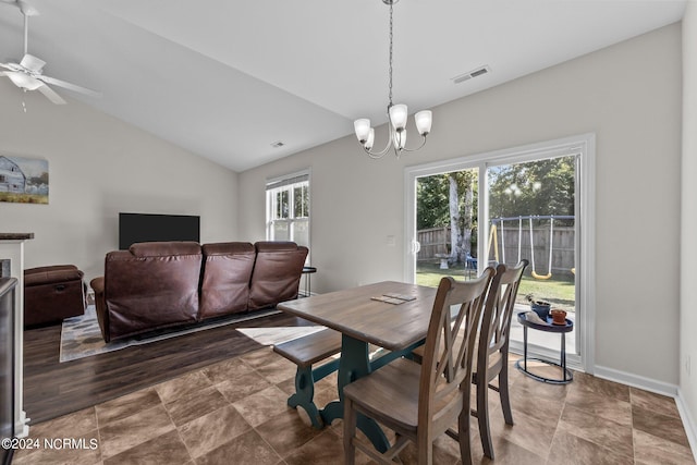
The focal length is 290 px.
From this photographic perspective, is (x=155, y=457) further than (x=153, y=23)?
No

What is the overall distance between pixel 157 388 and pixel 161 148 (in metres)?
5.43

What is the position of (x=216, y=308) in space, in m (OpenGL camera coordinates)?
(-1.51, -0.87, -3.34)

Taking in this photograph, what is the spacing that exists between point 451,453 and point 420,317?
2.35ft

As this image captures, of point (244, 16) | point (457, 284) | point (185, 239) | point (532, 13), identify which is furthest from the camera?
point (185, 239)

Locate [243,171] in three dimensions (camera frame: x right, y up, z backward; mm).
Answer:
(-2467, 1432, -6883)

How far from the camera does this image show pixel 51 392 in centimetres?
201

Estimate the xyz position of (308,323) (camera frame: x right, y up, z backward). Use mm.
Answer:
(-479, -1102, -3531)

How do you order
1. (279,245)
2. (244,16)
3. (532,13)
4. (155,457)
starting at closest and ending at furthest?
(155,457)
(532,13)
(244,16)
(279,245)

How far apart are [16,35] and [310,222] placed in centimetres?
437

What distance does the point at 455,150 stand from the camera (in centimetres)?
313

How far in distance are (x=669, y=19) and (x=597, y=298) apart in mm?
1996

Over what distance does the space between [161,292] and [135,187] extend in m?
3.94

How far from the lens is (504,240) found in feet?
9.52

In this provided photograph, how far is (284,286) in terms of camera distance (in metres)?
3.95

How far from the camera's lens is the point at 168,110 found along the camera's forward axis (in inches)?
189

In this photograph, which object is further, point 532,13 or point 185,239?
point 185,239

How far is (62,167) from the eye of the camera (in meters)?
5.05

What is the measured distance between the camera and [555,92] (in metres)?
2.49

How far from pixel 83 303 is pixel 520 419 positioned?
15.4ft

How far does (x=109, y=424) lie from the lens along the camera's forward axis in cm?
170

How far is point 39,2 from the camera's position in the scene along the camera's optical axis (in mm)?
3053
